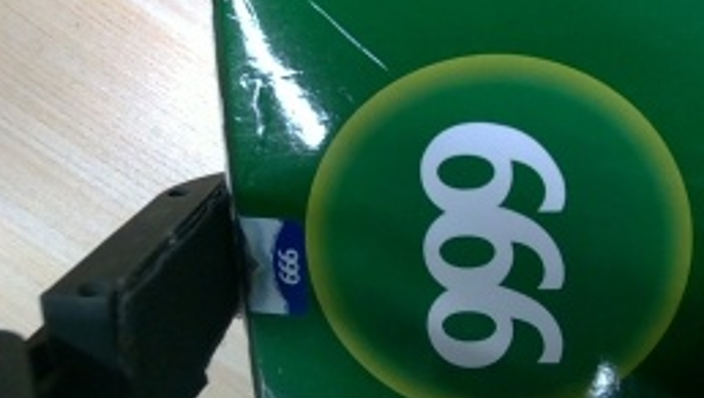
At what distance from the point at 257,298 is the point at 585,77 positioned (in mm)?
50

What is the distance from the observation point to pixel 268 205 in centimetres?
7.7

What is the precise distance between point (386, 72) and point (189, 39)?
110 mm

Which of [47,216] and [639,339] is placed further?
[47,216]

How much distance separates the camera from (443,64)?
0.07 metres

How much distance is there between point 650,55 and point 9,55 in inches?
6.84

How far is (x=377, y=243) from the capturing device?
75 millimetres

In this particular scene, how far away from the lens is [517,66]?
0.07 m

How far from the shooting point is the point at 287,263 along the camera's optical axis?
79mm

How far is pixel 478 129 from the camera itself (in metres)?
0.07

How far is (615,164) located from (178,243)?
0.177 ft

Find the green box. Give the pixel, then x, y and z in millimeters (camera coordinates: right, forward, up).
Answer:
(495, 235), at (18, 72, -4)

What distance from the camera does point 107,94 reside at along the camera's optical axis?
0.17m

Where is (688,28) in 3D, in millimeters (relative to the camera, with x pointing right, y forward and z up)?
(37, 60, 19)

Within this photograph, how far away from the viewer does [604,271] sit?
0.07 m

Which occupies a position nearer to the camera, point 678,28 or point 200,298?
point 678,28

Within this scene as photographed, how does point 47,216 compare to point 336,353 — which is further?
point 47,216

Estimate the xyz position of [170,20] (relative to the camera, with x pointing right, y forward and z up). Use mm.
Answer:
(-48, 164, 48)
